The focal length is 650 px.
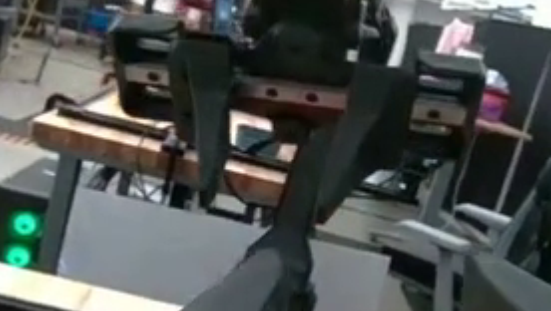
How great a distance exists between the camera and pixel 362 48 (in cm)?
34.0

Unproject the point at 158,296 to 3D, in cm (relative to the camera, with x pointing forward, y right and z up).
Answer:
(166.4, -29.4, -35.9)

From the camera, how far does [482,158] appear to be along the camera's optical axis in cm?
376.0

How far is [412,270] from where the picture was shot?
1.975 meters

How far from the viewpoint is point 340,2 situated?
312 millimetres

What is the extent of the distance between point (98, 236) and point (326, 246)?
1.901 ft

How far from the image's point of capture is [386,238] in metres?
2.018

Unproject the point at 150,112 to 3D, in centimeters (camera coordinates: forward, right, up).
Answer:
(35.7, -6.7, 2.3)

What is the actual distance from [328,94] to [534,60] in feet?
13.653

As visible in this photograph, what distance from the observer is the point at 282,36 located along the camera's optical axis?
0.324 m

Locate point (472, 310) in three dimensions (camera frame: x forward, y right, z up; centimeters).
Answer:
(9.5, 3.0, -2.3)

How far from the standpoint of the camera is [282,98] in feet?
1.085

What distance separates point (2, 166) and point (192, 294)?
262.6 cm

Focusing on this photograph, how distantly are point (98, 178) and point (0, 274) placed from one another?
95.2 cm

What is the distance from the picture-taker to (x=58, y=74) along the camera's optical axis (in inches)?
225.32

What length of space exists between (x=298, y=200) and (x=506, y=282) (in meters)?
0.250

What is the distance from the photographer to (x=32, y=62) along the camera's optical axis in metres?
5.878

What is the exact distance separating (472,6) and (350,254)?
3756mm
